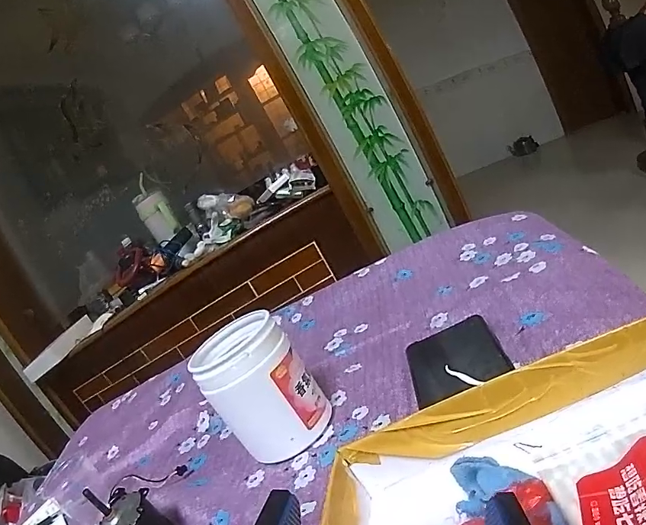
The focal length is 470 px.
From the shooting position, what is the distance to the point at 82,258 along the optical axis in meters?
1.469

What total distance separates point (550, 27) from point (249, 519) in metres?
4.938

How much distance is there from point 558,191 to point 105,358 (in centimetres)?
279.9

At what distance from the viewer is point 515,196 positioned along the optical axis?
314.0 cm

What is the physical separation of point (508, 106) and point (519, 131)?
0.268 meters

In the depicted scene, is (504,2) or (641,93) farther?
(504,2)

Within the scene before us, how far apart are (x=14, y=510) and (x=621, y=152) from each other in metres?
4.051

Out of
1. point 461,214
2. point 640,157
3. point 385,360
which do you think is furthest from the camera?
point 640,157

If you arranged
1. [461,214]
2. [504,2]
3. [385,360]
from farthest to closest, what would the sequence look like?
[504,2] → [461,214] → [385,360]

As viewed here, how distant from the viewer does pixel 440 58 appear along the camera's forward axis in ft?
13.197

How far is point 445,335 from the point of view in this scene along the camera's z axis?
40.1 cm

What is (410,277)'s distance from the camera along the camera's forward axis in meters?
0.582

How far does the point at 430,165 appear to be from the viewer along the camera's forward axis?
1196mm

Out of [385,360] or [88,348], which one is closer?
[385,360]

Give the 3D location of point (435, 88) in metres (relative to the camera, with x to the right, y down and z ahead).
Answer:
(0.963, -1.655, 4.086)

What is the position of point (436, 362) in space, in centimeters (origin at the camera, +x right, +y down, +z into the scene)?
(9.2, 8.0, 36.8)

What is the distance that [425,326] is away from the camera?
0.450 m

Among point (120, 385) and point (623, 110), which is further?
point (623, 110)

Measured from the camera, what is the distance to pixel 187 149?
1337mm

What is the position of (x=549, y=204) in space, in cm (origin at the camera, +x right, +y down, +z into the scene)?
(138.7, -42.6, 270.8)

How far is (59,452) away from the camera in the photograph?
155.1 centimetres

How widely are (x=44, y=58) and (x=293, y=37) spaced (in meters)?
0.813

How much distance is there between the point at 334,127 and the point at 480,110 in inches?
131.28
